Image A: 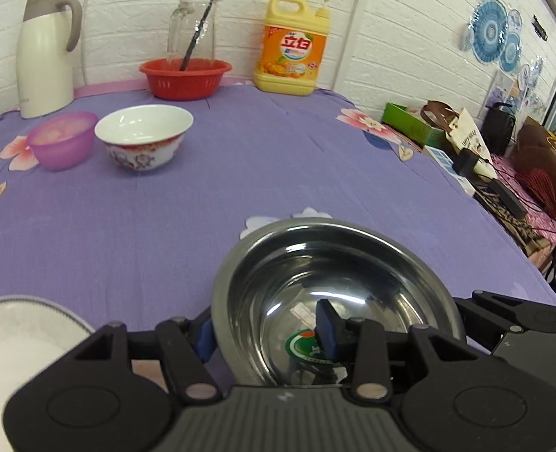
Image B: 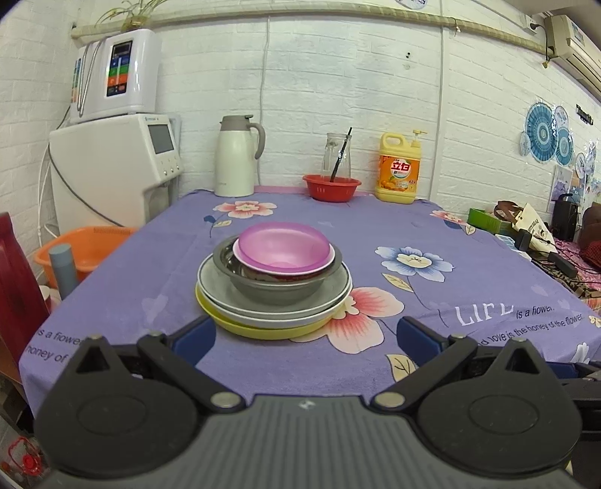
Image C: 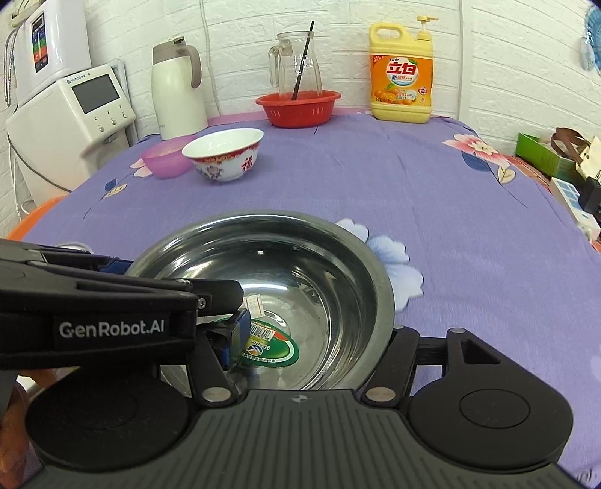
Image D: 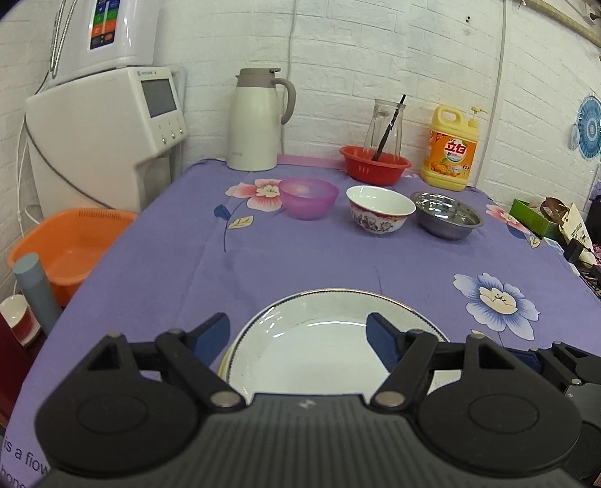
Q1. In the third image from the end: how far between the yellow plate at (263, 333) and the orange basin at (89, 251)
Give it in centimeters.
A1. 79.5cm.

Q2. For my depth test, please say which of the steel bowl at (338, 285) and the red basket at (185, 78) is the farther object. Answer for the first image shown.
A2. The red basket.

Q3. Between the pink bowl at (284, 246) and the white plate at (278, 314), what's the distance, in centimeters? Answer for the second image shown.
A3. 11.6cm.

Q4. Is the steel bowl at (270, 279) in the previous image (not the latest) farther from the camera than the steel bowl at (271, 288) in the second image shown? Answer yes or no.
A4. No.

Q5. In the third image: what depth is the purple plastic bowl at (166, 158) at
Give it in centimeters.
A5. 36.4cm.

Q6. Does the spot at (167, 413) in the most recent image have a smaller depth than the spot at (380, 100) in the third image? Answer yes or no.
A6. Yes.

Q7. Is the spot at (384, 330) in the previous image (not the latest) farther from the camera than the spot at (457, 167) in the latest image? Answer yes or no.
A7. No.

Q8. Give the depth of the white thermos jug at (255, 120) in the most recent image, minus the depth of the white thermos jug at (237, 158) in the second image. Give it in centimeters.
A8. -20.0cm.

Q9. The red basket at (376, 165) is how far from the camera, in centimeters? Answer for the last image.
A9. 60.3cm.

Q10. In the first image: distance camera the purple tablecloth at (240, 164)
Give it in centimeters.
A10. 33.7cm.

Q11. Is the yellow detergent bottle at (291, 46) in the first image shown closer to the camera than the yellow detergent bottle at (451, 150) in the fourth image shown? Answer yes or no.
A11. Yes.

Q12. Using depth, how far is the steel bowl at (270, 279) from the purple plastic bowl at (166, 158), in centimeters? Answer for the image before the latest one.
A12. 30.9cm.

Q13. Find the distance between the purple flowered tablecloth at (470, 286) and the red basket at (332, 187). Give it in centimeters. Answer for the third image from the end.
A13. 50.9cm.

